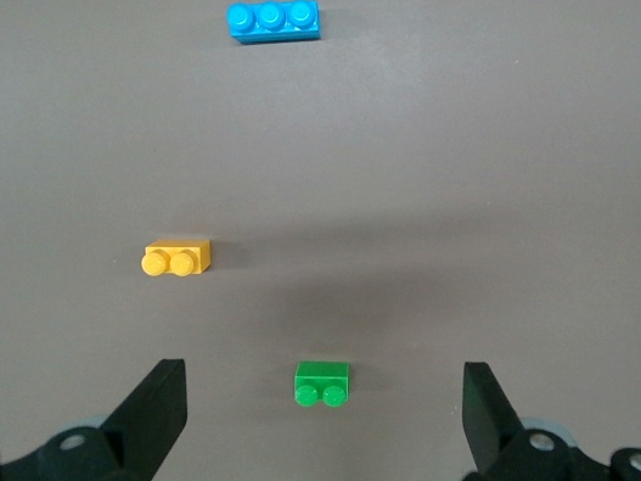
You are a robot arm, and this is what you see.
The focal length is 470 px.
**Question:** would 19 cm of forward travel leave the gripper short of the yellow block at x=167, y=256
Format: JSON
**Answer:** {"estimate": true}

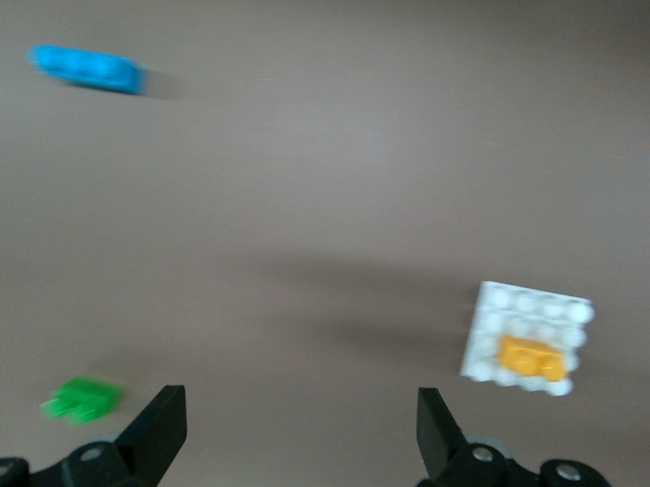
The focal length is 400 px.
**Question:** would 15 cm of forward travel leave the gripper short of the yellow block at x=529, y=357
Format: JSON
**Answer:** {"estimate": true}

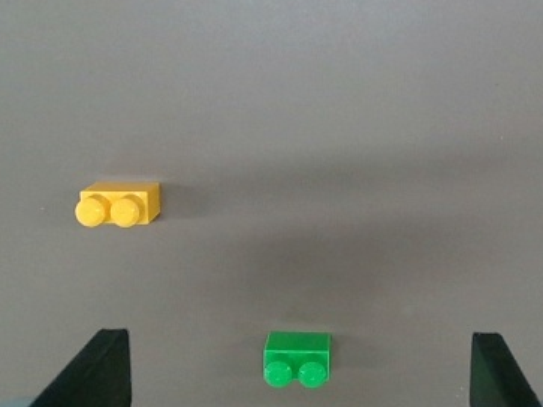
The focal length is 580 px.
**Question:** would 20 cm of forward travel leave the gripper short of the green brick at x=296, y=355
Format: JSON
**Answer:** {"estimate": true}

